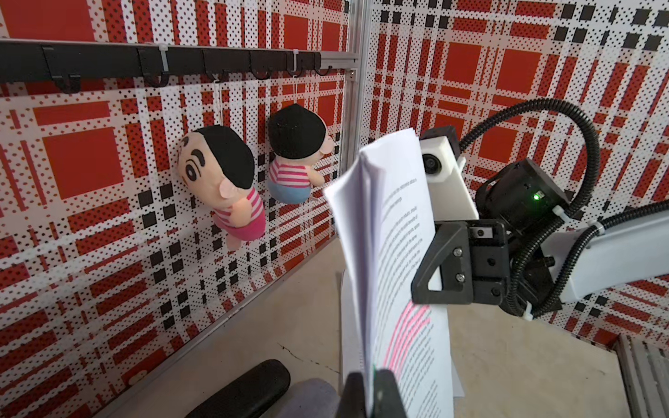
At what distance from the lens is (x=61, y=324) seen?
0.449 meters

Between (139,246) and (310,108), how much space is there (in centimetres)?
41.5

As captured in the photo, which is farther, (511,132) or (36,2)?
(511,132)

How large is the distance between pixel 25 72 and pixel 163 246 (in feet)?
0.942

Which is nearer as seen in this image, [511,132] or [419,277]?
[419,277]

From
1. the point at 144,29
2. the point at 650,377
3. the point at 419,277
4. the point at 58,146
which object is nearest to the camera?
the point at 419,277

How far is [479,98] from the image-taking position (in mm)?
652

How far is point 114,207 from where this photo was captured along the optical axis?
45.3 cm

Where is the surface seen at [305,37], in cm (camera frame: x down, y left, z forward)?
(-31.8, 5.2, 63.1)

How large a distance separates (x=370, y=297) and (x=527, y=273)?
1.042 feet

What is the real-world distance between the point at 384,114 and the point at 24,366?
0.749 metres

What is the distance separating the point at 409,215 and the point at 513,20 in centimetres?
58.2

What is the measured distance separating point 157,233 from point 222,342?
0.225 metres

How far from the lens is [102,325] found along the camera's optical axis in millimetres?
496

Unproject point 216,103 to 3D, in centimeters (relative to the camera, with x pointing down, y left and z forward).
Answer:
(-15.8, 18.3, 52.3)

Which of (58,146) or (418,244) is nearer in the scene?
(418,244)

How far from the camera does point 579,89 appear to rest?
21.55 inches

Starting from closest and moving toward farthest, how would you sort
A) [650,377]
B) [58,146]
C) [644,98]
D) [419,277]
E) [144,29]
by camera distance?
[419,277], [58,146], [144,29], [644,98], [650,377]

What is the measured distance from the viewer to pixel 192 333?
64.3cm

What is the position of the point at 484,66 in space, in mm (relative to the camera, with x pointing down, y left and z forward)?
(-281, -319, 628)

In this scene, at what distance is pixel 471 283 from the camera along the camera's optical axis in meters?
0.261

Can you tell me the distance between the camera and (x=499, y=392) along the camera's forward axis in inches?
20.62

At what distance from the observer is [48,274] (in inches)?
16.40
